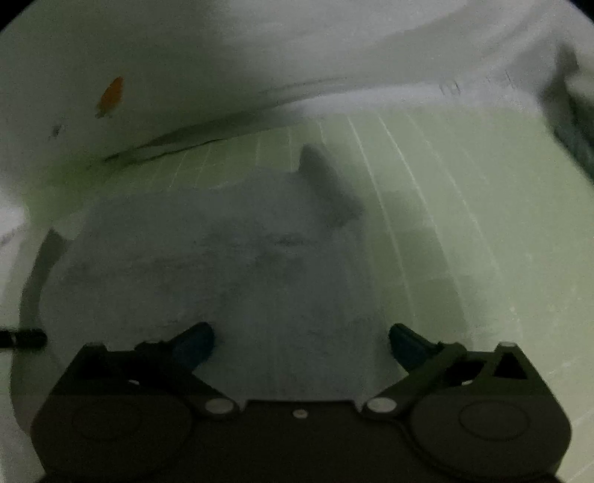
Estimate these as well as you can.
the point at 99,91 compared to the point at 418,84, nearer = the point at 99,91
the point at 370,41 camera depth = 227 millimetres
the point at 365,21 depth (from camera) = 204 millimetres
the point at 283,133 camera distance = 321 millimetres
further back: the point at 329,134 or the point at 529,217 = the point at 329,134
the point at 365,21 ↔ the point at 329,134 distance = 149 millimetres
